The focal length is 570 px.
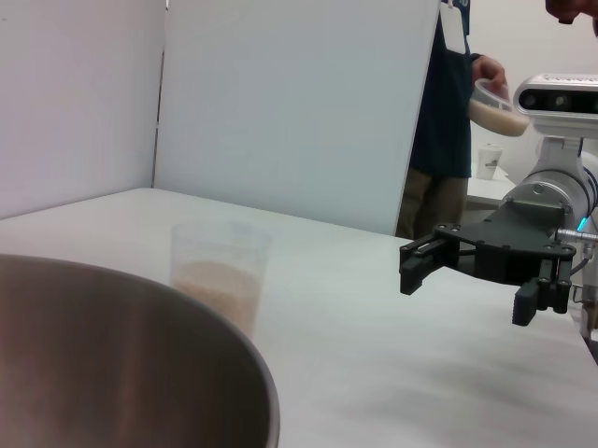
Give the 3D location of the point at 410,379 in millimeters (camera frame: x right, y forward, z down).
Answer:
(82, 400, 107)

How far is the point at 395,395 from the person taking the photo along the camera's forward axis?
0.375 m

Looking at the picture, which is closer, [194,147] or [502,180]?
[194,147]

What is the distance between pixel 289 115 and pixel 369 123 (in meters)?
0.120

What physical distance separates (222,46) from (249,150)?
0.519ft

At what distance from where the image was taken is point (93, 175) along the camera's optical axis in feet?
2.544

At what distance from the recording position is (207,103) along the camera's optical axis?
2.870 feet

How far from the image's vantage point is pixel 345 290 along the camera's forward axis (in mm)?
558

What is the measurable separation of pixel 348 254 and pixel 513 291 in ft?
0.616

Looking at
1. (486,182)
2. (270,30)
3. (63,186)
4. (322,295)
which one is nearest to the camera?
(322,295)

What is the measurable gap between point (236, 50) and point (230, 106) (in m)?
0.082

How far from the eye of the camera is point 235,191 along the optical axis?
0.889 m

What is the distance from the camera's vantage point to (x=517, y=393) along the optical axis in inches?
15.79

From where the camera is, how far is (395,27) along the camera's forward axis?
77.3cm

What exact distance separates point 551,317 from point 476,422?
254 millimetres

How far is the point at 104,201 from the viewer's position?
2.555 feet

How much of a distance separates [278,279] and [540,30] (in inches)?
78.90

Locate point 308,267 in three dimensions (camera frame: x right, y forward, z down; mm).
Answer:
(17, 615, 45)

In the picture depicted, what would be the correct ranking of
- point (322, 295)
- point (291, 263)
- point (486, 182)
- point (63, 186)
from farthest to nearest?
point (486, 182) > point (63, 186) > point (291, 263) > point (322, 295)

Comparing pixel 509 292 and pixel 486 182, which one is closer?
pixel 509 292

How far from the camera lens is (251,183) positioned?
87.8cm

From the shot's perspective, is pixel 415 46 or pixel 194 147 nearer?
pixel 415 46

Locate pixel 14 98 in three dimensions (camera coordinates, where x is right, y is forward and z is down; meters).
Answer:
(-0.296, 0.612, -0.137)
